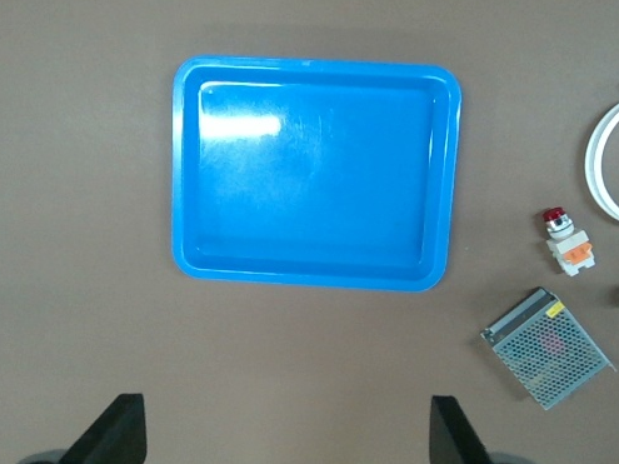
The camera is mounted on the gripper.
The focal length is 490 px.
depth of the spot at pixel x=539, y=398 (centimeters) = 59.8
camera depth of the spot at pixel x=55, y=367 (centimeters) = 65.7
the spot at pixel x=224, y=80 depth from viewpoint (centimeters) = 58.7
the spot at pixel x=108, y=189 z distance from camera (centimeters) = 61.8
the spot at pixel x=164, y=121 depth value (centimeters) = 60.3
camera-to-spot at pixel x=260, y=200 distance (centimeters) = 61.0
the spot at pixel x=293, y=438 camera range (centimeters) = 65.5
